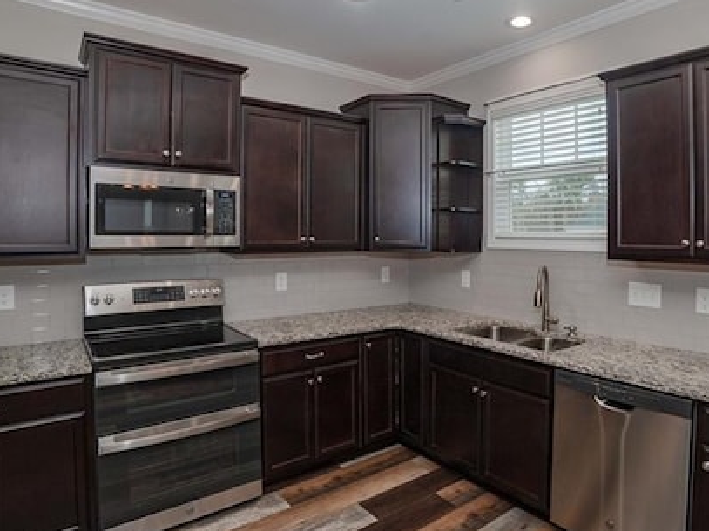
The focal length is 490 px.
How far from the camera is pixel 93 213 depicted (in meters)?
2.65

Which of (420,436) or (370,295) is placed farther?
(370,295)

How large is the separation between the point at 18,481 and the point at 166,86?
6.60 ft

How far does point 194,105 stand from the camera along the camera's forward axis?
286 centimetres

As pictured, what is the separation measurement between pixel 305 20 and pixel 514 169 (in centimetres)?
173

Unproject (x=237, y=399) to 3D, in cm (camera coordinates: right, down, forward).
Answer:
(-62, 73, 284)

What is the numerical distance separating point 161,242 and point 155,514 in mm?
1376

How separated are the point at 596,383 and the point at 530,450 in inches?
23.3

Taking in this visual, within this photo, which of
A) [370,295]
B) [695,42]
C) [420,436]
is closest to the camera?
[695,42]

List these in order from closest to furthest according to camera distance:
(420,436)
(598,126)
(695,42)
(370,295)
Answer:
1. (695,42)
2. (598,126)
3. (420,436)
4. (370,295)

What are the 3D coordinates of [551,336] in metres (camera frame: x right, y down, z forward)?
(1.27, 0.45, 3.01)

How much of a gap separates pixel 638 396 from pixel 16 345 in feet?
10.4

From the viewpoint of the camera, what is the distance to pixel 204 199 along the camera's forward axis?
2912 millimetres

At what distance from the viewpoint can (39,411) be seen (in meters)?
2.42

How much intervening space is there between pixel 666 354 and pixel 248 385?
2263 millimetres

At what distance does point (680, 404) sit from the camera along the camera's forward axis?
75.7 inches

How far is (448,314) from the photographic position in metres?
3.79

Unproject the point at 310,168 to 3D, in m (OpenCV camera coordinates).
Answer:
(-0.28, -0.68, 3.38)

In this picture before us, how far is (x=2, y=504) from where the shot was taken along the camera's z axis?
2.38 m

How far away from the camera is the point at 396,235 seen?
139 inches

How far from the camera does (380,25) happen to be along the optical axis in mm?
3021

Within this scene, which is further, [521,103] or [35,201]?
[521,103]

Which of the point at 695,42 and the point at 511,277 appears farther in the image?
the point at 511,277
